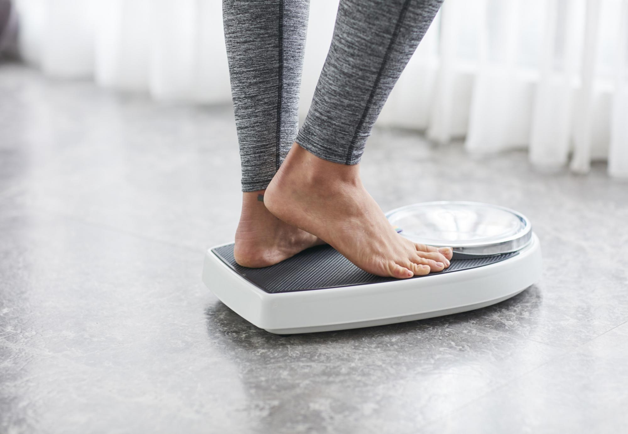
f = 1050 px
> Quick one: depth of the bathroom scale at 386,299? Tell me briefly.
Seen from the camera, the bathroom scale at 386,299 lies at a depth of 1.23 m.
